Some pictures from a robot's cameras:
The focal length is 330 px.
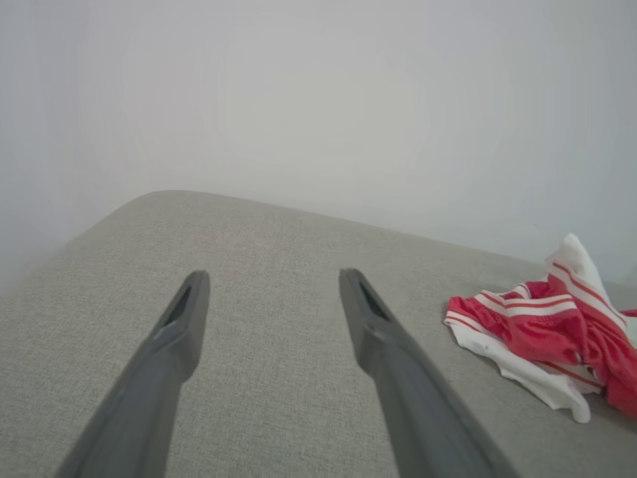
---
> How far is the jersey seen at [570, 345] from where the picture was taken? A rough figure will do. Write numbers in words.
two hundred seventy-eight millimetres
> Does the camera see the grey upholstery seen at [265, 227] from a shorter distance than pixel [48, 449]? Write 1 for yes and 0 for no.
0
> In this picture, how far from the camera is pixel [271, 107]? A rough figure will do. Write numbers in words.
five hundred seventy-five millimetres
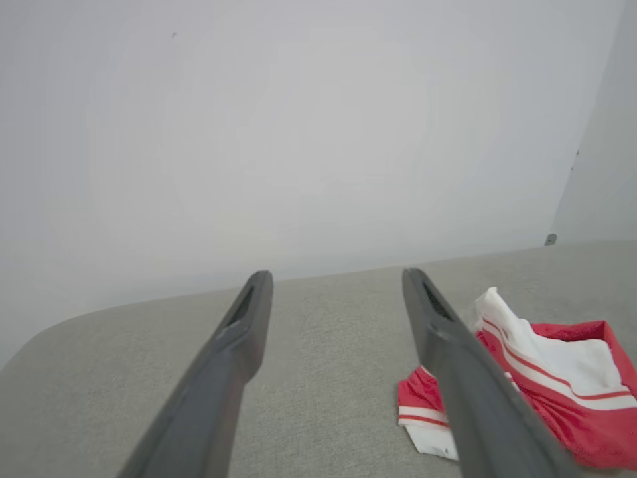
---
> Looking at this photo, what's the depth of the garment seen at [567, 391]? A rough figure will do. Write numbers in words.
two hundred twenty-two millimetres
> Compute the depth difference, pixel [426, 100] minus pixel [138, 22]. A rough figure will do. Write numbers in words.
one hundred twenty-five millimetres
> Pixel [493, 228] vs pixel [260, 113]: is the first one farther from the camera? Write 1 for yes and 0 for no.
1
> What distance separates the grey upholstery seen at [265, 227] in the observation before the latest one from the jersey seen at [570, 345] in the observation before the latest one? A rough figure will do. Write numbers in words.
three hundred twenty-nine millimetres
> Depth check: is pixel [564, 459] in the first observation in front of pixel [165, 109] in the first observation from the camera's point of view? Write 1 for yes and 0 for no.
1
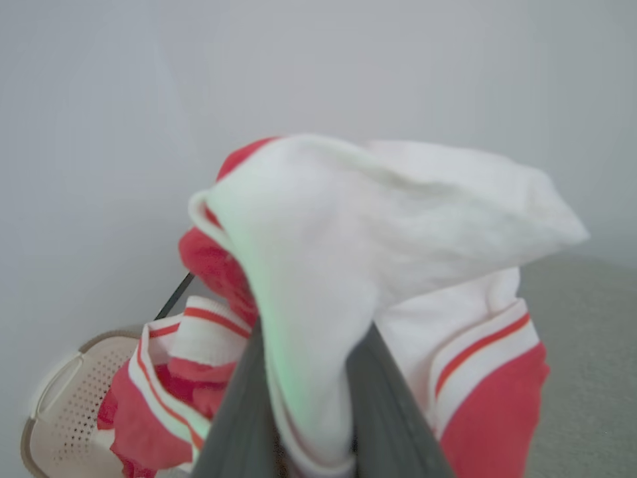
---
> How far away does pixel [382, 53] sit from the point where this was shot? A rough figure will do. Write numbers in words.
three hundred eighty-four millimetres
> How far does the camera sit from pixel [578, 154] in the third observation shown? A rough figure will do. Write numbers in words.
three hundred ninety-four millimetres
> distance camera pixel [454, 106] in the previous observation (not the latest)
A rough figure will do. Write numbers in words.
five hundred forty-one millimetres
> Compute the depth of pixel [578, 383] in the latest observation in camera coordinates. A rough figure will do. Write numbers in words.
two hundred eighty-eight millimetres
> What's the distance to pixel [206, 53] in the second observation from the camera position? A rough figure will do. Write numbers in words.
four hundred thirty-three millimetres
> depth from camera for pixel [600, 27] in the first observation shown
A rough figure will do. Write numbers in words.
five hundred forty millimetres
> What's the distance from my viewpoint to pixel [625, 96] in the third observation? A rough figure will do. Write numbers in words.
three hundred thirty-one millimetres
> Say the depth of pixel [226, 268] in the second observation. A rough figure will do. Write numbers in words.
five hundred ninety-seven millimetres
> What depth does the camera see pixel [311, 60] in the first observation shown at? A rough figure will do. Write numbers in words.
five hundred thirty-eight millimetres
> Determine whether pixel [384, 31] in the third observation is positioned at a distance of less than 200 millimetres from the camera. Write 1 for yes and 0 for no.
0
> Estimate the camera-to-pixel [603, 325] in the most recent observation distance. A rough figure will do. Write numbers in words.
three hundred twenty-two millimetres
